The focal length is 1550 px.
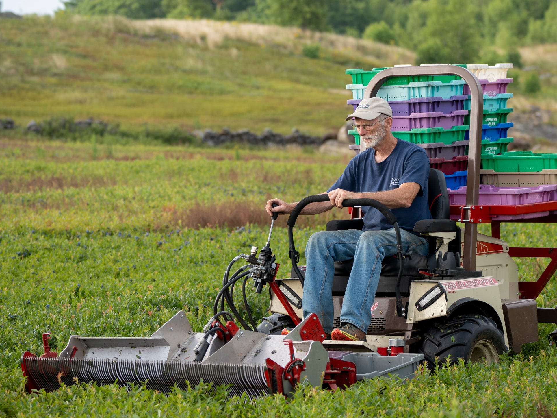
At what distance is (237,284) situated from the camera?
1915 cm

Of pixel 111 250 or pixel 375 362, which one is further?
pixel 111 250

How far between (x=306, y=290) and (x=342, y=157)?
47.3m

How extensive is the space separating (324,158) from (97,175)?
810 inches

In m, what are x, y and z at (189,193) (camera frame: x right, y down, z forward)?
(-1.77, -0.31, 30.79)

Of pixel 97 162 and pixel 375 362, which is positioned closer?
pixel 375 362

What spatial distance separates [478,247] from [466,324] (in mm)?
2340

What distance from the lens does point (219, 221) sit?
1012 inches

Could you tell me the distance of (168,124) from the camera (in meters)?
67.1

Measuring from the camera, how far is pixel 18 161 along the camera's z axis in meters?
40.6

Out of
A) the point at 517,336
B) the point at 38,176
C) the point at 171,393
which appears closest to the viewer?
the point at 171,393

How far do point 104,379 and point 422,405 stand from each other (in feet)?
8.61

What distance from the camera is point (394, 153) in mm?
13348

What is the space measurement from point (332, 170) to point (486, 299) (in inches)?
1173

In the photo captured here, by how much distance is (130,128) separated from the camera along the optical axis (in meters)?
61.6

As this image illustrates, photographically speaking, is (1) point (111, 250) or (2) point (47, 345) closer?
(2) point (47, 345)

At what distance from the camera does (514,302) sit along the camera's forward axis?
1373cm

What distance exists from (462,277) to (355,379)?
209 cm

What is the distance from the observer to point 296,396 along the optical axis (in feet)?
31.6

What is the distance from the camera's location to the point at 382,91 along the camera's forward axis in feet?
47.9

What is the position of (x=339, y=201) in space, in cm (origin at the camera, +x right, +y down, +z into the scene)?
(48, -6, 1203)

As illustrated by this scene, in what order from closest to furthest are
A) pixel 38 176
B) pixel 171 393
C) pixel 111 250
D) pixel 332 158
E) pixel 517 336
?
pixel 171 393
pixel 517 336
pixel 111 250
pixel 38 176
pixel 332 158

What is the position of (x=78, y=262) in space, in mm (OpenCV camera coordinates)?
(-2684, 714, 20854)
